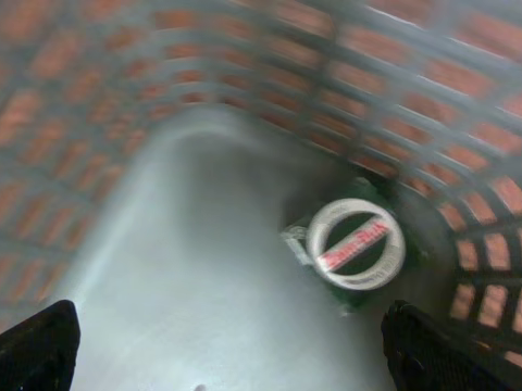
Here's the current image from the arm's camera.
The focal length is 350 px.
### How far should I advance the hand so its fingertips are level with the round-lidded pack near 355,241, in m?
0.124 m

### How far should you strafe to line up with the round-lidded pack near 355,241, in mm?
84 mm to the right

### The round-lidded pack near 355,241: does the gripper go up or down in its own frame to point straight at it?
down

